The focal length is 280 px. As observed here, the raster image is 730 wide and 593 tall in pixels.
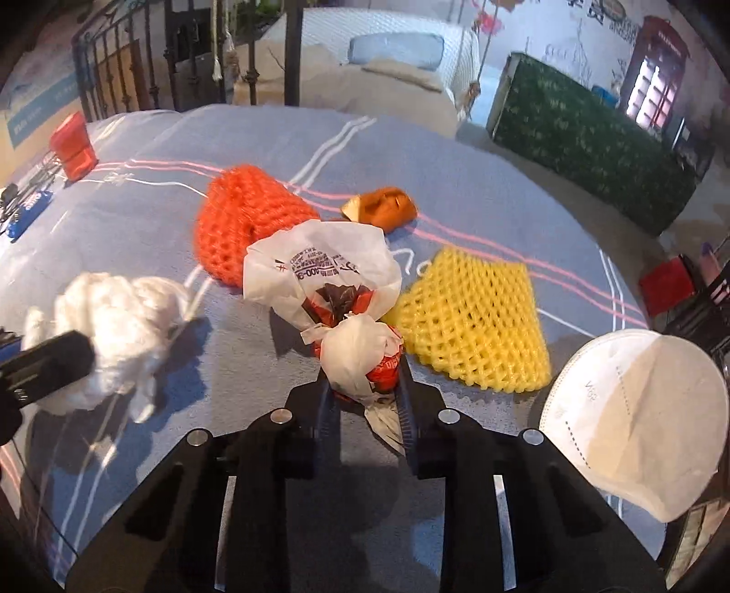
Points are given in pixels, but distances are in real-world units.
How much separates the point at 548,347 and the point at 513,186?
0.20 m

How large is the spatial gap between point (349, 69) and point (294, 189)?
1225mm

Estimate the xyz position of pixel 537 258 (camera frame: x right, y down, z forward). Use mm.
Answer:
(146, -32, 209)

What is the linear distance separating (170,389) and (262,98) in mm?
1372

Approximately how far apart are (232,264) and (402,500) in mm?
158

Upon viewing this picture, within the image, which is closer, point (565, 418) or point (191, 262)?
point (565, 418)

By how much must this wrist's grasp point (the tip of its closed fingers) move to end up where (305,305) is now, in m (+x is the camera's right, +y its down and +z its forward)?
(-0.028, -0.032, -0.009)

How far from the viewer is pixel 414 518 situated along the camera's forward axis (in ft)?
0.33

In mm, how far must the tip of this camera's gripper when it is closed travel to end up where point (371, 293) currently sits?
38

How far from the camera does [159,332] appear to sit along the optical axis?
0.09 meters

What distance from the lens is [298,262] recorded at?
0.12 meters

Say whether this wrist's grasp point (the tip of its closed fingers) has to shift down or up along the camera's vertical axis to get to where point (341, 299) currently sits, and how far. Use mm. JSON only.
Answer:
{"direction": "up", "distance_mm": 35}

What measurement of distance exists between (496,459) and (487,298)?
11.9 cm

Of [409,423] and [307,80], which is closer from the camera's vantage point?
[409,423]

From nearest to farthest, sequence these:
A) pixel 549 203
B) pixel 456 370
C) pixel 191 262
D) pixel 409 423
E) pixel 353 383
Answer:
pixel 409 423, pixel 353 383, pixel 456 370, pixel 191 262, pixel 549 203

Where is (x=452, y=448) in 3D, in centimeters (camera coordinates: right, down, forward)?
(2.3, 4.2, 6.6)

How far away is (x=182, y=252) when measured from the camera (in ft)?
0.58

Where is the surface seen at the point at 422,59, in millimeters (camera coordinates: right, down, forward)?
(301, -1281, 1097)

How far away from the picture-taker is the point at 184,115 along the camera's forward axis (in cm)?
36.6

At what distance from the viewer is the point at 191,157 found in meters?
0.26

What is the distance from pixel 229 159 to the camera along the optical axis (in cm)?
25.9

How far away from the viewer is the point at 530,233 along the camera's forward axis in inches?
8.95

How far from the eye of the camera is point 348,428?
12.8cm

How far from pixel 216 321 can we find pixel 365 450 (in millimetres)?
112

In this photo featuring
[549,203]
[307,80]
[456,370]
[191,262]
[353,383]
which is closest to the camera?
[353,383]

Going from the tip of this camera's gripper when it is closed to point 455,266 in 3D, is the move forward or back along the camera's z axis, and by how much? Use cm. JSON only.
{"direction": "forward", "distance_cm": 5.0}

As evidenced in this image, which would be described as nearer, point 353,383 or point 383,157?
point 353,383
